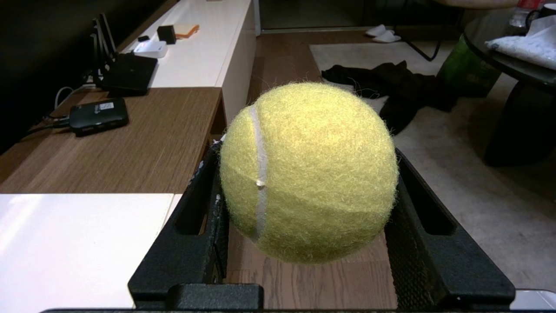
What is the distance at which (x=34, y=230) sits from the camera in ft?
1.334

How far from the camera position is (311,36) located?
2.190 m

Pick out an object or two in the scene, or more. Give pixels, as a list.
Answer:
- fuzzy yellow-green tennis ball (312,187)

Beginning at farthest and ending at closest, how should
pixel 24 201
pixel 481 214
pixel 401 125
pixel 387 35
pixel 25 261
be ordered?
pixel 387 35 > pixel 401 125 > pixel 481 214 > pixel 24 201 > pixel 25 261

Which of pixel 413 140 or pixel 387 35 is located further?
pixel 387 35

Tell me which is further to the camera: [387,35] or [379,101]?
[387,35]

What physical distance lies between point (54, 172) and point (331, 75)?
1426 mm

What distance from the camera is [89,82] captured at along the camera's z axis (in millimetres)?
731

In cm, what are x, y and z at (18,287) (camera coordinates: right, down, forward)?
(-30.9, 15.3, 34.5)

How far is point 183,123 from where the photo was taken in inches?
23.54

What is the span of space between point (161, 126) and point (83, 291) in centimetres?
33.5

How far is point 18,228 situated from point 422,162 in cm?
116.1

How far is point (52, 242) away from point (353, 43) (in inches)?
83.47

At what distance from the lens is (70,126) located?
0.547 meters

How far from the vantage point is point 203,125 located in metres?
0.595

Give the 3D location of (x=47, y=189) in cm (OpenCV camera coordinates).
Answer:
(-37.2, 4.8, 46.7)

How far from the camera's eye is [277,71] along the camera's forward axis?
5.713 feet

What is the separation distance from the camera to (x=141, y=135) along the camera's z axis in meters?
0.566
